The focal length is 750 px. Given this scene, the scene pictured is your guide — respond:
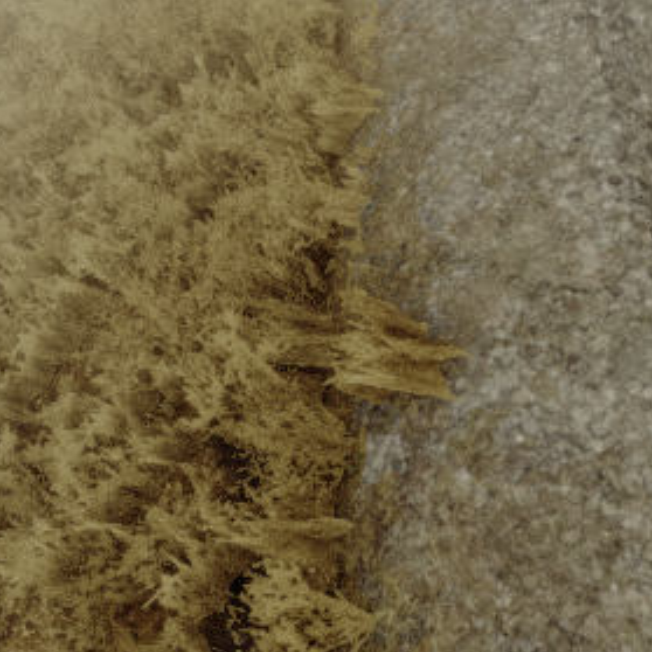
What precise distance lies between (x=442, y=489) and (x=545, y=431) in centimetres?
43

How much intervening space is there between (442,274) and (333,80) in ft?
4.47

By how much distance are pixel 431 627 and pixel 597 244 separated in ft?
4.89

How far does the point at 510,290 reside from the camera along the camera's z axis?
293cm

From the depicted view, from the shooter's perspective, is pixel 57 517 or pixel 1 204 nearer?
pixel 57 517

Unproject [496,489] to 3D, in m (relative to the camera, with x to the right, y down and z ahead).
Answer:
(0.59, 0.53, 2.66)

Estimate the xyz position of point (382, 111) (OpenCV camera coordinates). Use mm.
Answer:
(309, -1180, 3909)

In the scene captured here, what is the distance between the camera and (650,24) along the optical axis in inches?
120

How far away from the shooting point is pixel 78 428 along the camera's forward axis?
3811 millimetres

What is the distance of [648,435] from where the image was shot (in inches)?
98.7

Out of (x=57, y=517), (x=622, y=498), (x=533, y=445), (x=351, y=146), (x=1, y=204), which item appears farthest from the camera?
(x=1, y=204)

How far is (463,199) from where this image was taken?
127 inches

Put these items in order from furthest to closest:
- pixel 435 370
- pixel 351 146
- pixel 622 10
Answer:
pixel 351 146 > pixel 622 10 > pixel 435 370

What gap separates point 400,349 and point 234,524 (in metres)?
1.06

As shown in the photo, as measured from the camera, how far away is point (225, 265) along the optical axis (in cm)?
364

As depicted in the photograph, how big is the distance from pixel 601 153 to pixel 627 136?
0.12 meters

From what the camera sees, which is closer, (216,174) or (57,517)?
(57,517)

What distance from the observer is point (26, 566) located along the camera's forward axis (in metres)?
3.60

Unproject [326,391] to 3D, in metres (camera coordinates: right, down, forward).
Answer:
(0.01, 0.28, 3.64)

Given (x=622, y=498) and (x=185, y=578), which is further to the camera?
(x=185, y=578)

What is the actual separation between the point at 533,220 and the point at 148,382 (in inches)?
85.6

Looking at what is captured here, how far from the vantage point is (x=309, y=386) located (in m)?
3.63

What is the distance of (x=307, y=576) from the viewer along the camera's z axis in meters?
3.14
